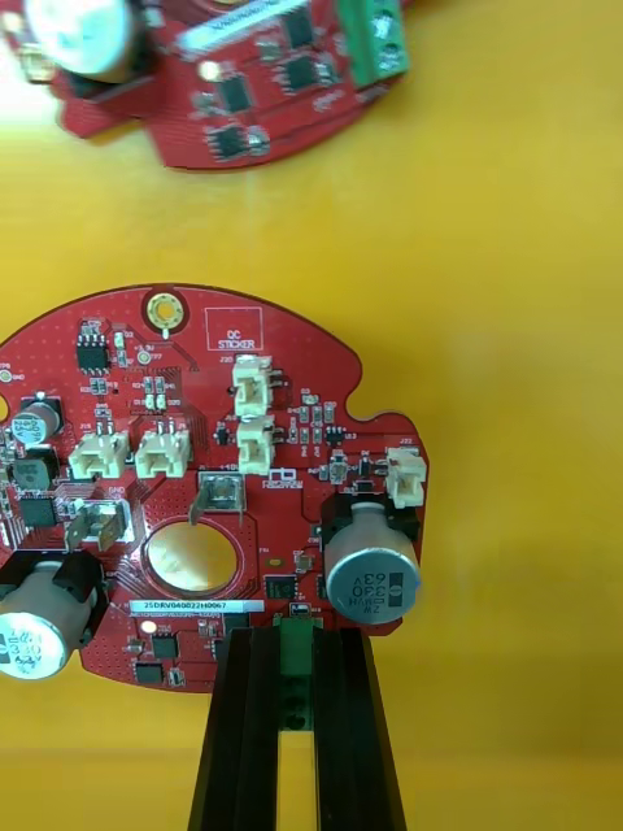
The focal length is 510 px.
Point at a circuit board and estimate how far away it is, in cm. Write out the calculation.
Location: (200, 85)
Endpoints: (47, 84), (392, 84)
Size in pixels = 392 - 47 = 345 px
True size ≈ 6.9 cm
Depth = focal length × true size / size in pixels = 510 × 6.9 / 345 = 10.2 cm
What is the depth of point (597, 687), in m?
0.16
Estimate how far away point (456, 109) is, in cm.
10.6
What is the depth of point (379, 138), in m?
0.11
